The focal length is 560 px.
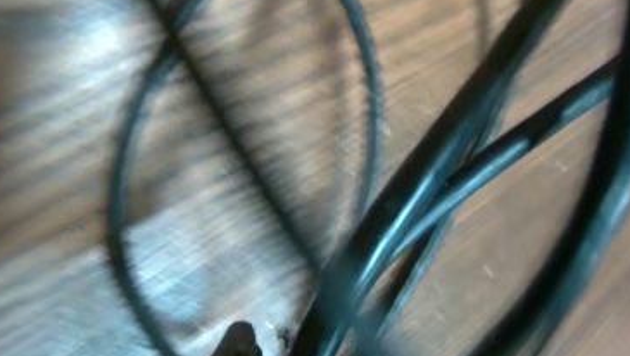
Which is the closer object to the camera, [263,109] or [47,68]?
[47,68]

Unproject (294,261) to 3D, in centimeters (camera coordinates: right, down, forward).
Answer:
(-0.5, 2.0, 13.8)

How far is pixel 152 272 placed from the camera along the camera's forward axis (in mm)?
118

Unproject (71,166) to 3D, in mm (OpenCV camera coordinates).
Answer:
(-46, -2, 102)

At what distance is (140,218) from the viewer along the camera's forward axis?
0.370 ft

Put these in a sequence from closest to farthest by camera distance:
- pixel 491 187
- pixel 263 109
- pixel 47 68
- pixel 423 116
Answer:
pixel 47 68, pixel 263 109, pixel 423 116, pixel 491 187

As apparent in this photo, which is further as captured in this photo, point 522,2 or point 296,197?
point 522,2

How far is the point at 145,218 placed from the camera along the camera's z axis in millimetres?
114

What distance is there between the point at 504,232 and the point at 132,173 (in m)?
0.121

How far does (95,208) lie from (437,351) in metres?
0.119

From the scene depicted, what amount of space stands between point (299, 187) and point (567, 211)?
0.111m

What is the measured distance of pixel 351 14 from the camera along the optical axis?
0.416 feet

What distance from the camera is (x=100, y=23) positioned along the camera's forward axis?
3.86 inches

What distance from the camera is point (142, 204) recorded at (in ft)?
0.368

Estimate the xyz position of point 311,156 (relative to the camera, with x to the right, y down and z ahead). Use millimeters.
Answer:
(-1, -5, 132)

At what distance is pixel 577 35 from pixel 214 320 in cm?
13.5

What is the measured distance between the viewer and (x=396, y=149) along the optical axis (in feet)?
0.478

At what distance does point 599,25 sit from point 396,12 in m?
0.083

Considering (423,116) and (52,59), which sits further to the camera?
(423,116)

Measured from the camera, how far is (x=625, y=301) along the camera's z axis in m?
0.239

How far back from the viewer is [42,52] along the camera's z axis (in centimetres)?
9.4

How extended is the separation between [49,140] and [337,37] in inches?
2.56

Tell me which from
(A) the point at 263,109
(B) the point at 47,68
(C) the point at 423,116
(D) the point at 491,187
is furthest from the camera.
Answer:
(D) the point at 491,187
